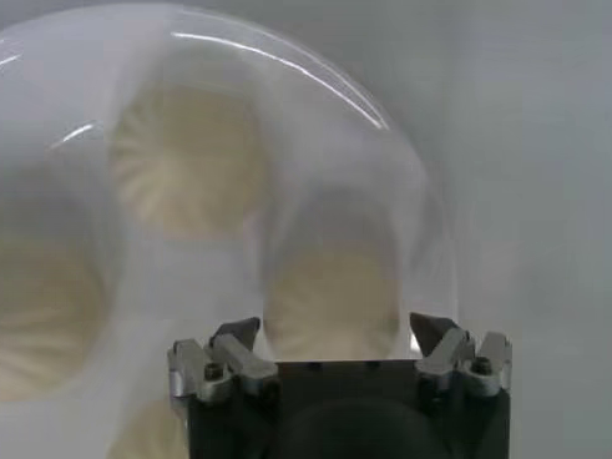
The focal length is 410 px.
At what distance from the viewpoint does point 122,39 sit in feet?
0.701

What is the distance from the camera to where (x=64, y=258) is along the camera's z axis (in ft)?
0.737

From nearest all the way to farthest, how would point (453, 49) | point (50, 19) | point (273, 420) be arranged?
point (273, 420)
point (50, 19)
point (453, 49)

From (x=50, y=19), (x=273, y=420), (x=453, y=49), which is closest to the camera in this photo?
(x=273, y=420)

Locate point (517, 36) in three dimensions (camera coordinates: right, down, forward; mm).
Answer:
(146, -132, 275)

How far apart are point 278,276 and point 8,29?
18.1 centimetres

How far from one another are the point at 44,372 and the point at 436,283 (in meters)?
0.224

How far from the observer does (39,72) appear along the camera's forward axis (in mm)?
209

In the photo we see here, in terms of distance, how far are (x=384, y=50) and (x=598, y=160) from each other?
177 millimetres

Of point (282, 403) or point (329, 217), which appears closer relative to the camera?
point (282, 403)

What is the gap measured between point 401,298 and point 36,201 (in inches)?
8.37

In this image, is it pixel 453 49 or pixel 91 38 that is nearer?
pixel 91 38

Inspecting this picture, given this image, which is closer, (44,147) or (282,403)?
(282,403)

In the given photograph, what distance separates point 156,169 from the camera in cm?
22.7

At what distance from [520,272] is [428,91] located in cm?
13.9

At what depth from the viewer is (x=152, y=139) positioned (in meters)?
0.225

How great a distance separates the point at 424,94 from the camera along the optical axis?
0.867ft

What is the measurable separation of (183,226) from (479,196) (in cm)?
19.1

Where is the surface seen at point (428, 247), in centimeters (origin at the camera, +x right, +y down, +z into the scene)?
(7.6, 1.1, 25.0)

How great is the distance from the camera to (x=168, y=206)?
0.761 feet

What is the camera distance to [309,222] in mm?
248

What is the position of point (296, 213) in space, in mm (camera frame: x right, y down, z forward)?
(-6, -9, 247)

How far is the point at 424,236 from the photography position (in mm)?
249
